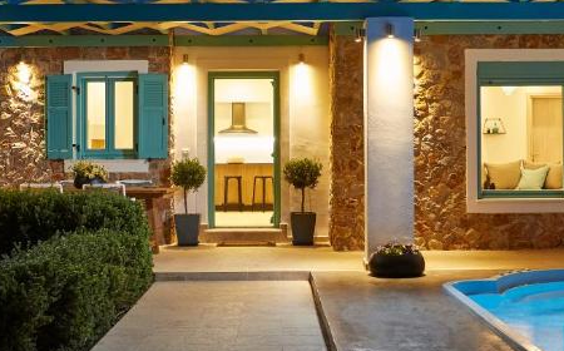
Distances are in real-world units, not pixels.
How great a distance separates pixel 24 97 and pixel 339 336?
741 centimetres

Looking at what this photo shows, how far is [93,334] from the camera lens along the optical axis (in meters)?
5.47

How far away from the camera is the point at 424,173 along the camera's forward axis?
9963 millimetres

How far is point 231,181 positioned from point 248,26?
5.23 meters

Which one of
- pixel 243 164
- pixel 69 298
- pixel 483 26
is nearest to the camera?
pixel 69 298

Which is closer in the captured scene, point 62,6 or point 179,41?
point 62,6

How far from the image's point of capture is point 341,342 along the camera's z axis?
5001 mm

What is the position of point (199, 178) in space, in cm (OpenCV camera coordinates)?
(-108, 4, 1063)

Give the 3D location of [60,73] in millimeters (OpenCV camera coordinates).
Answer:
(-3024, -1397, 11074)

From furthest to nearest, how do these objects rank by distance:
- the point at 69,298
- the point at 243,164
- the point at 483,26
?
the point at 243,164
the point at 483,26
the point at 69,298

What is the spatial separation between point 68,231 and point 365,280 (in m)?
2.74

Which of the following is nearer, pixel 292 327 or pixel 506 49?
pixel 292 327

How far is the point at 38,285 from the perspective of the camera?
15.9 ft

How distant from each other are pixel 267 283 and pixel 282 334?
7.52ft

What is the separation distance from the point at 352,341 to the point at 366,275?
288 centimetres

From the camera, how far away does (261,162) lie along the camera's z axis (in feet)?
48.3

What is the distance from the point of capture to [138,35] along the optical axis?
1099cm

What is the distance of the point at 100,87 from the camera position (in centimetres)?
1164

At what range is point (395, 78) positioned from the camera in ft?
27.0

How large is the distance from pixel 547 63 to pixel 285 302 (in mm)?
5298

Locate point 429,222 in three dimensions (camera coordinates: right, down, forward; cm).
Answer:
(183, 58, 1002)

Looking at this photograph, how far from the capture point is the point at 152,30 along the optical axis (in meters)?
10.9

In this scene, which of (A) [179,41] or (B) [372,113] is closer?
(B) [372,113]
